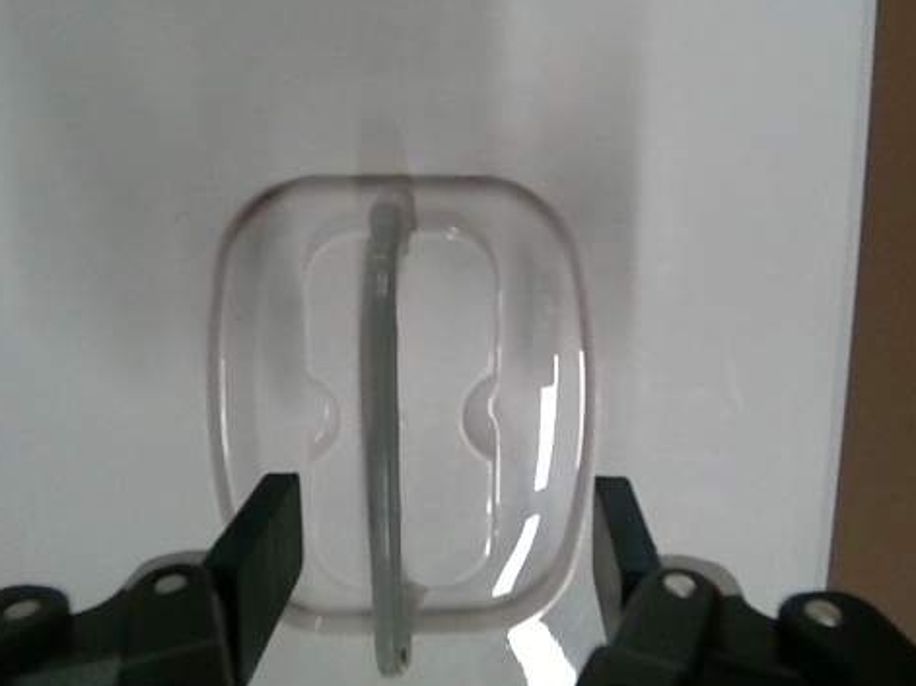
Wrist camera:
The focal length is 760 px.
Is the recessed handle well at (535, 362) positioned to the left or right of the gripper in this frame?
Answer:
Right for the recessed handle well at (535, 362).
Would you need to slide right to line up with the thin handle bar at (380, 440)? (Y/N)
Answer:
N
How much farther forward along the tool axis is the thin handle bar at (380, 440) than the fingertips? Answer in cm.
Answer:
Still 3.1 centimetres.
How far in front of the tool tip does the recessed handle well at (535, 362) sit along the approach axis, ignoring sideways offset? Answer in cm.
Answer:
That'd be 2.9 centimetres.
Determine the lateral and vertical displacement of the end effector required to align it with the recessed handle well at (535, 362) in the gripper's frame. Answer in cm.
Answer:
It's 2.1 centimetres right and 3.2 centimetres up.
